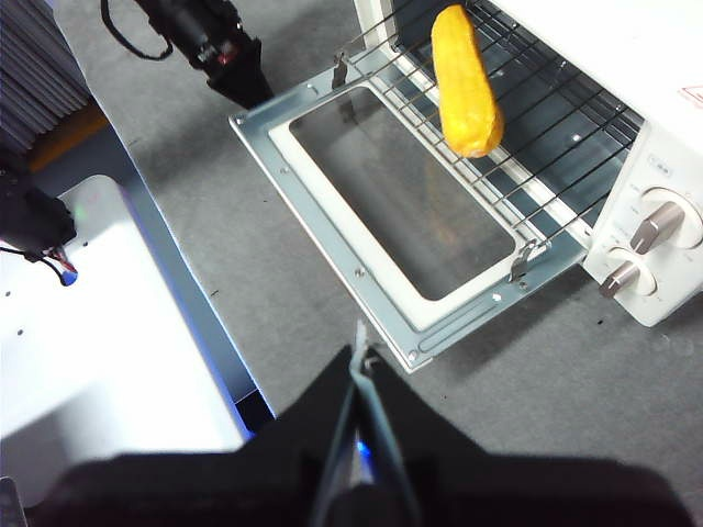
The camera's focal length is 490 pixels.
Comparing how far the corn at (x=467, y=82) and the spot at pixel (x=115, y=443) are from the camera, the nearer is the corn at (x=467, y=82).
The extra depth of the spot at pixel (x=70, y=380) over the spot at pixel (x=593, y=268) is 91 millimetres.
Depth-wise, the spot at pixel (x=567, y=415) exceeds the spot at pixel (x=408, y=497) by 295 millimetres.
Depth-wise, the spot at pixel (x=548, y=266) exceeds the spot at pixel (x=334, y=416) by 289 millimetres.
